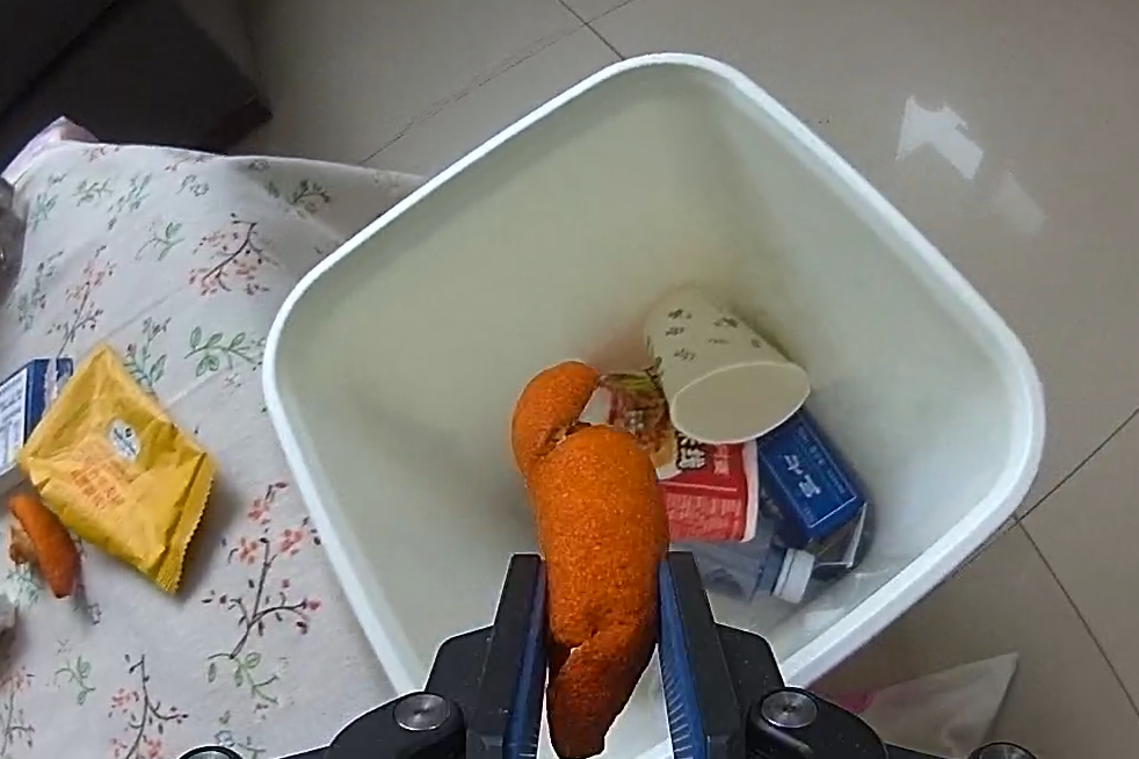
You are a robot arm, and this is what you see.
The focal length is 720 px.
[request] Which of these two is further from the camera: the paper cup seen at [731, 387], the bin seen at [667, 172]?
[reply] The paper cup
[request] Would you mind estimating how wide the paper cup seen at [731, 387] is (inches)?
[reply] 3.7 inches
